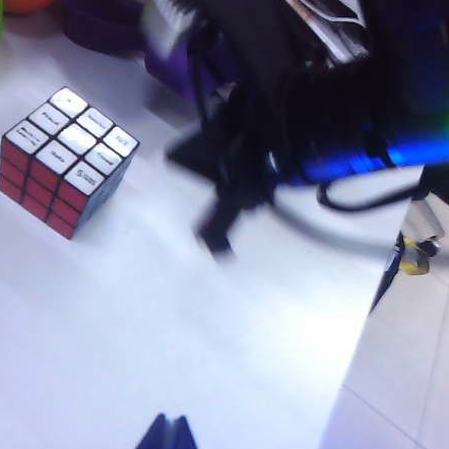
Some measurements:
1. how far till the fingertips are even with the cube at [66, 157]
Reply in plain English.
The forward distance from the fingertips along the gripper's axis to the cube at [66, 157] is 18.5 cm.
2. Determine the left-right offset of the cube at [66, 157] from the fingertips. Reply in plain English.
For the fingers to line up with the cube at [66, 157], the hand should shift 7.7 cm left.
